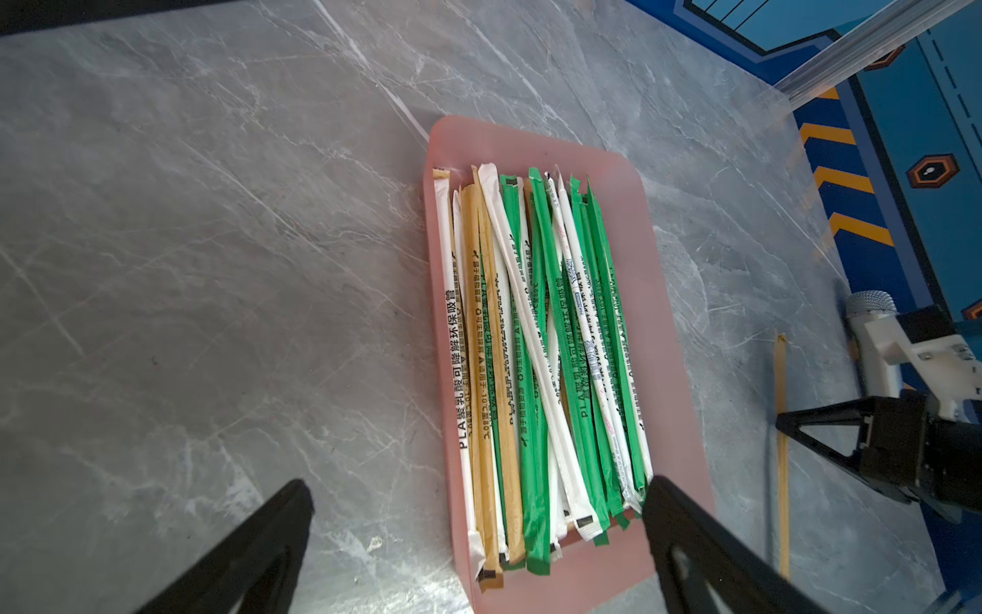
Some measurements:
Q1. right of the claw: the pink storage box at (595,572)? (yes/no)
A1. yes

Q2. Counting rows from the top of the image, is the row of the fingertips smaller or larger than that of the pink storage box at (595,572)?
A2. smaller

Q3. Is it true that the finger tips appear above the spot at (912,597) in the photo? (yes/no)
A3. yes

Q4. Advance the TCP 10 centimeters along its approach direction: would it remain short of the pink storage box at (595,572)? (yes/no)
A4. no

